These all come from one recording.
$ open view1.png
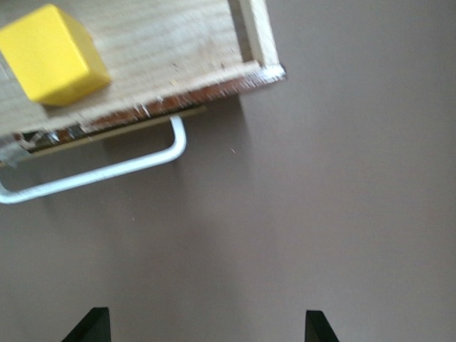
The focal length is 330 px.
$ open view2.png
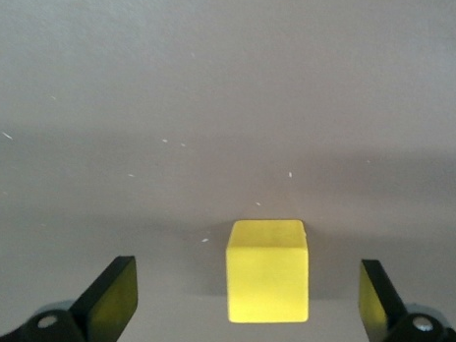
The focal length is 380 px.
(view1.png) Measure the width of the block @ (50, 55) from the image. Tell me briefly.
About 2.6 inches, judging by the image.
